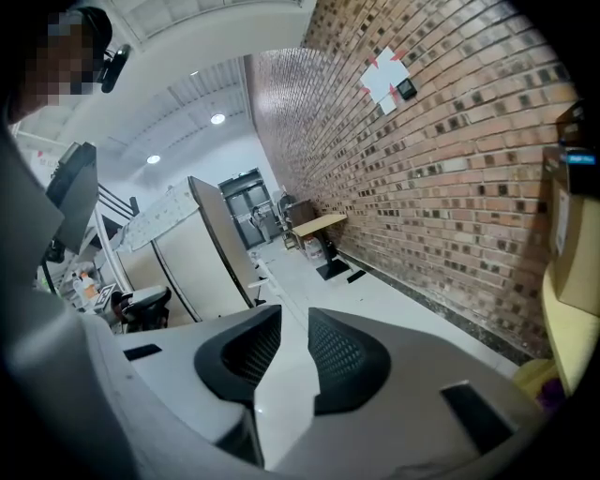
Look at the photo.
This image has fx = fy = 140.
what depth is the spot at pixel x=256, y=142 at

5.567 metres

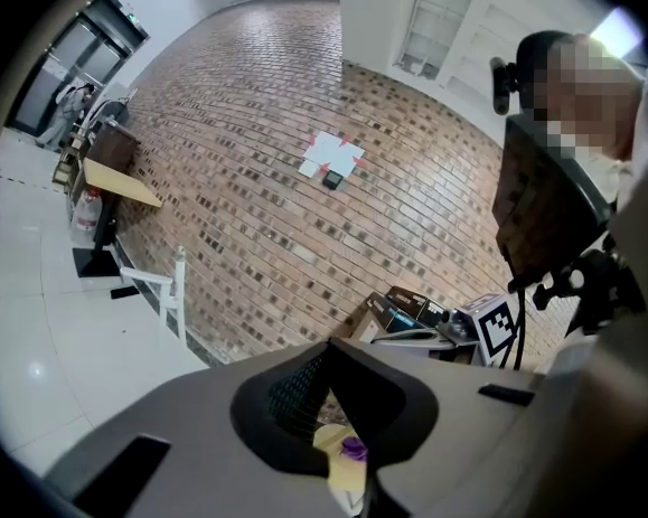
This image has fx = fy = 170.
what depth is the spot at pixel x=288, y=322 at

0.883 metres

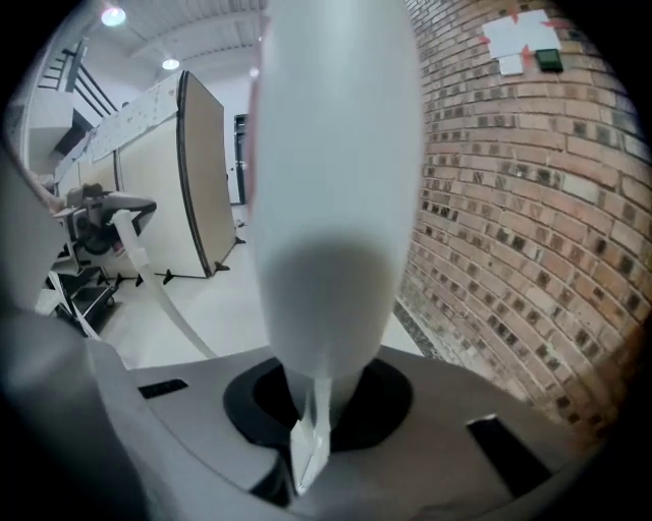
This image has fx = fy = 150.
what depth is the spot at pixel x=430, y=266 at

0.717 metres

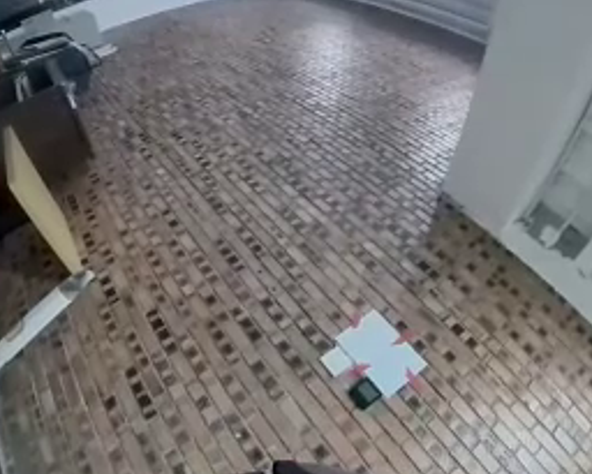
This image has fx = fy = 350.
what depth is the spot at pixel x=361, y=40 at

3.700 metres

